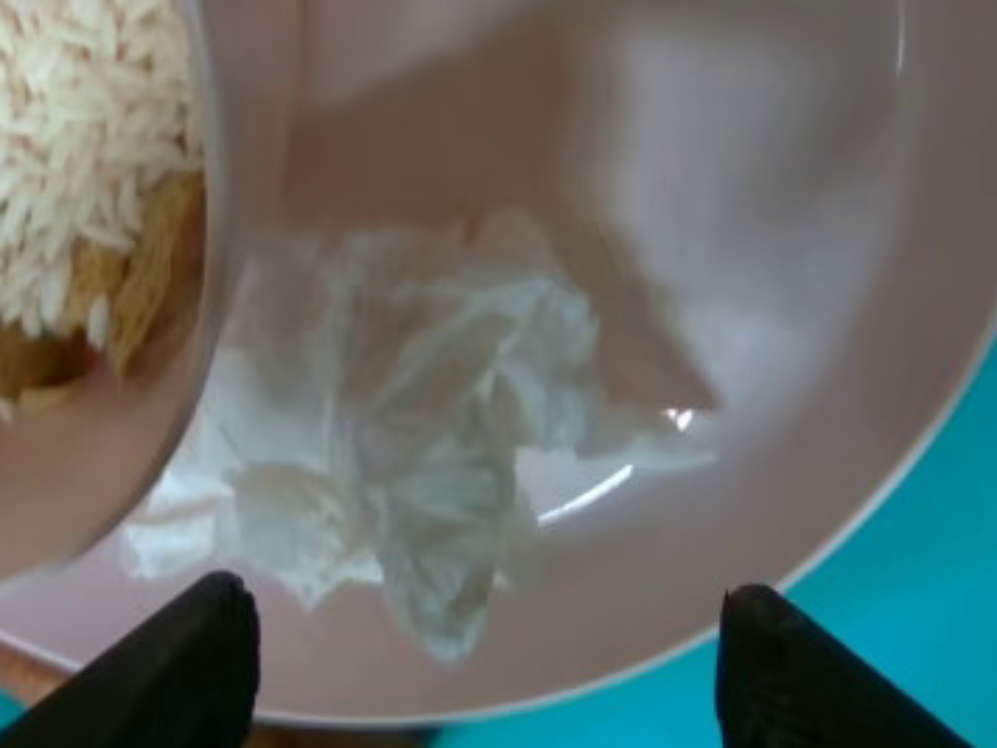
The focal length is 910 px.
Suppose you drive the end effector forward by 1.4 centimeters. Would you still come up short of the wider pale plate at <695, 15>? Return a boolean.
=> True
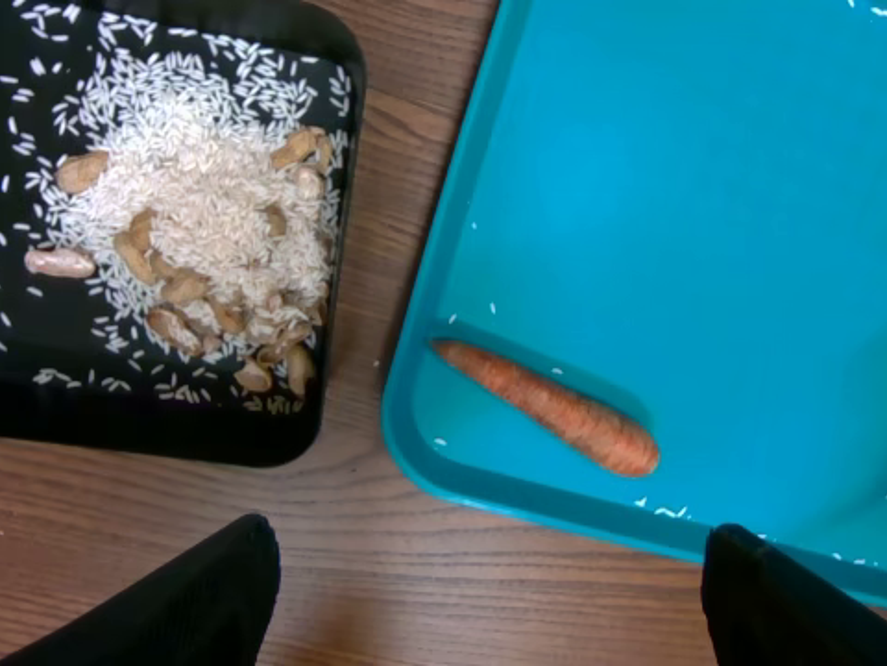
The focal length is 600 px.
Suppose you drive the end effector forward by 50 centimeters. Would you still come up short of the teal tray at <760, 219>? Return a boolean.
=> False
